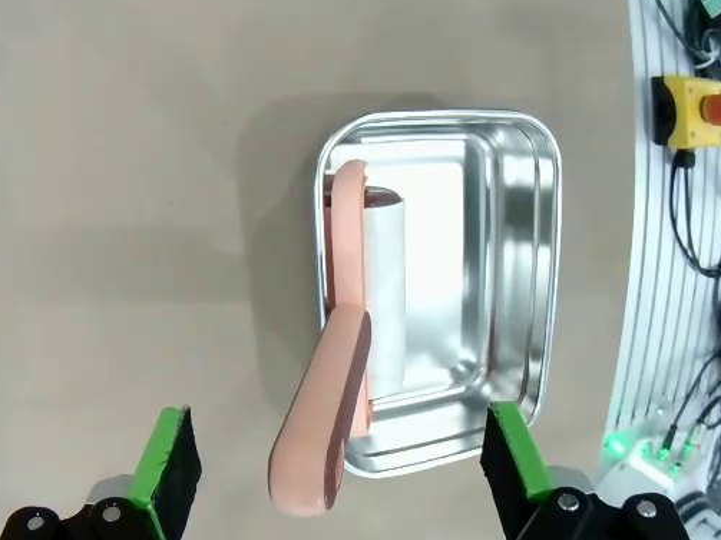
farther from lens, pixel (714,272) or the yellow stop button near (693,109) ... Pixel (714,272)
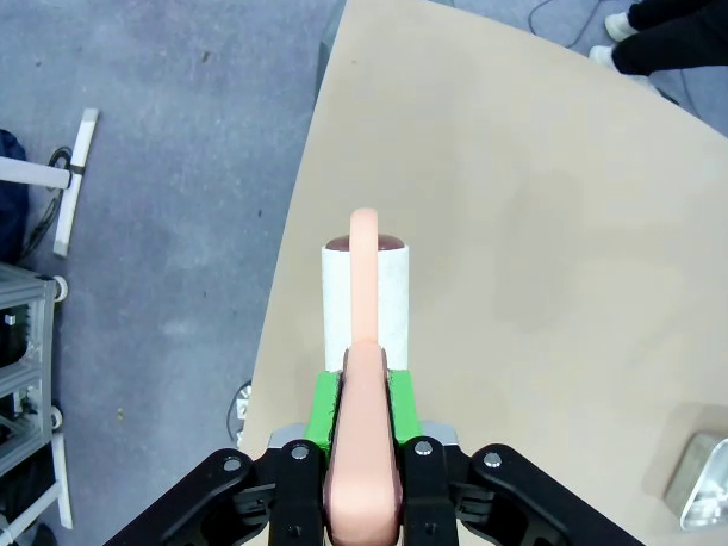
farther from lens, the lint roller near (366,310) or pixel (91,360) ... Pixel (91,360)
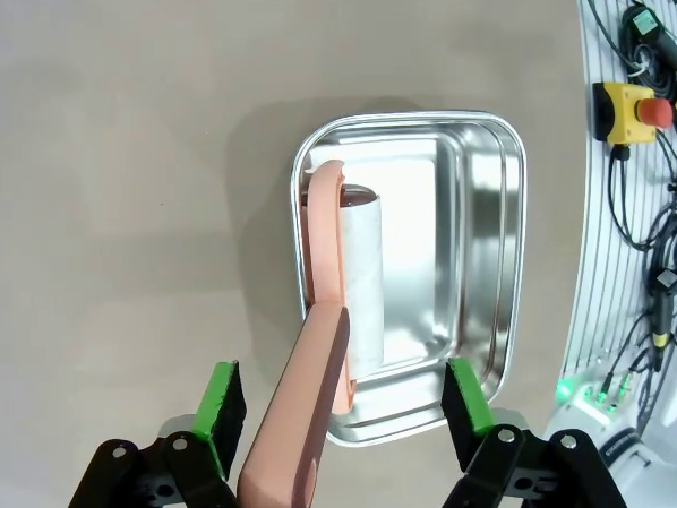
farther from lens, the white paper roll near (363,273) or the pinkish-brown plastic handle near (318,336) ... The white paper roll
